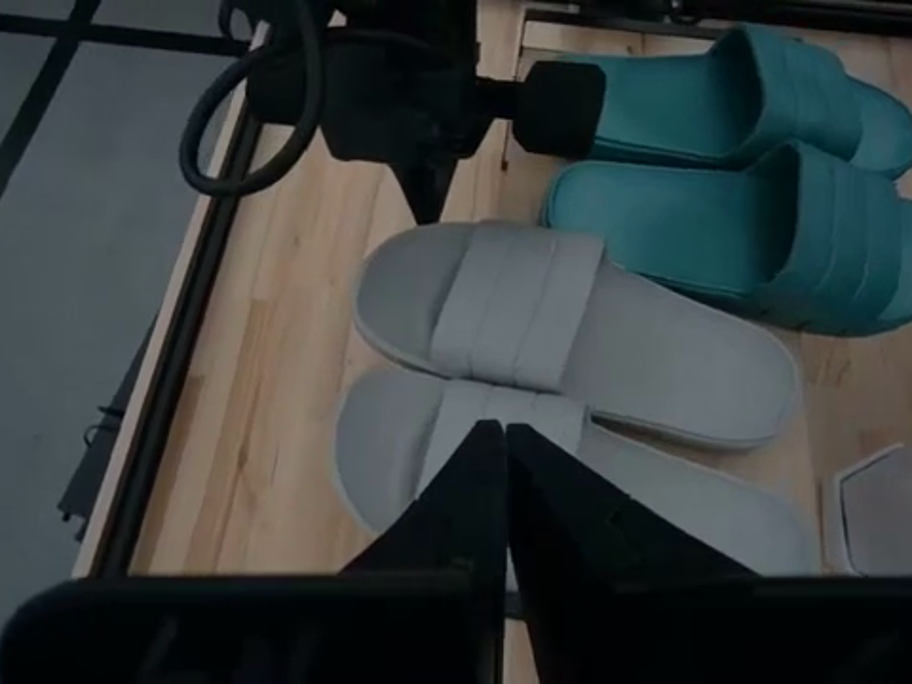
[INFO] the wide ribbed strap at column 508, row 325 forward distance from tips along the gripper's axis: 20.9 centimeters
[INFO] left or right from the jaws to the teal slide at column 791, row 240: right
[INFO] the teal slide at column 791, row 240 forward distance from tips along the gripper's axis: 25.8 centimeters
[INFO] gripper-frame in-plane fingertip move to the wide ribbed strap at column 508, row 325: right 2.1 centimeters, then down 4.4 centimeters
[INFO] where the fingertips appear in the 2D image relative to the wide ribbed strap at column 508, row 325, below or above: below
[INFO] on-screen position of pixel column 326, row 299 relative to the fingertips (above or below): above
